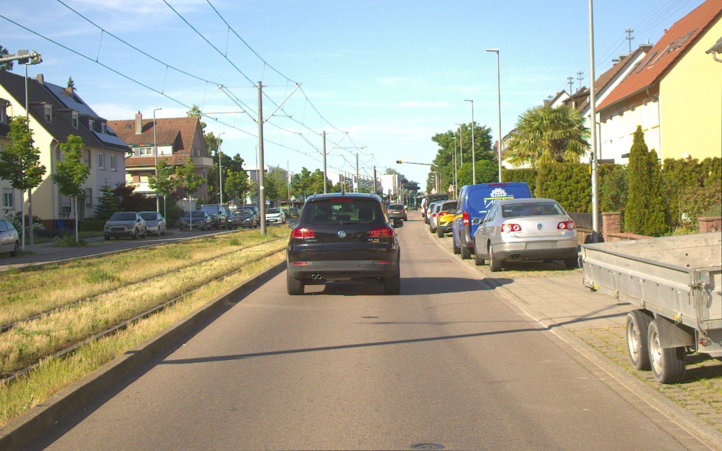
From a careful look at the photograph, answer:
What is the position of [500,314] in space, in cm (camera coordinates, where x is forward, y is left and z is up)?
(1722, -190, -124)

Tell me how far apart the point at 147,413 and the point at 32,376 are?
127 cm

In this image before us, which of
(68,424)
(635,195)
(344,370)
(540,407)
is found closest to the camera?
(68,424)

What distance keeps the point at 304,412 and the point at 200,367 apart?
2.87 metres

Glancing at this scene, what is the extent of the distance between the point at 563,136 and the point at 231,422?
152ft

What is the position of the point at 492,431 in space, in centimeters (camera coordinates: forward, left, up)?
(866, -90, -141)

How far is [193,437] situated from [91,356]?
367 centimetres

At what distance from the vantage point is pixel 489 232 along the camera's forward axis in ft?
93.9

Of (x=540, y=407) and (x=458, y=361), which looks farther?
(x=458, y=361)

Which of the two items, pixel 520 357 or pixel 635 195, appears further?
pixel 635 195

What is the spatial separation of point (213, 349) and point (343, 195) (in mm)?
7215

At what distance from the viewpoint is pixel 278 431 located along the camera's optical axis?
340 inches

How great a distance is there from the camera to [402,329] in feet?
50.3

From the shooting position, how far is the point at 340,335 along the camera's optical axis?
14699 mm

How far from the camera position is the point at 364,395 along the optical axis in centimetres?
1024

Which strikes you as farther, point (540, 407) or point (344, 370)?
point (344, 370)

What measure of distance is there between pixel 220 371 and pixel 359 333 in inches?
140

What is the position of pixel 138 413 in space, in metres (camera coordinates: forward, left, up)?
(9.32, 1.59, -1.38)

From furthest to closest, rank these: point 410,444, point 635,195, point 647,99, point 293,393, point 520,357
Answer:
point 647,99 → point 635,195 → point 520,357 → point 293,393 → point 410,444

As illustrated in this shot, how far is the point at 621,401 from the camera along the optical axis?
9912 mm

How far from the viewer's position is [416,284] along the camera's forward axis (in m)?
23.5

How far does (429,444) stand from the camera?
8152 mm

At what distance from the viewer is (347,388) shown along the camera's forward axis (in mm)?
10543
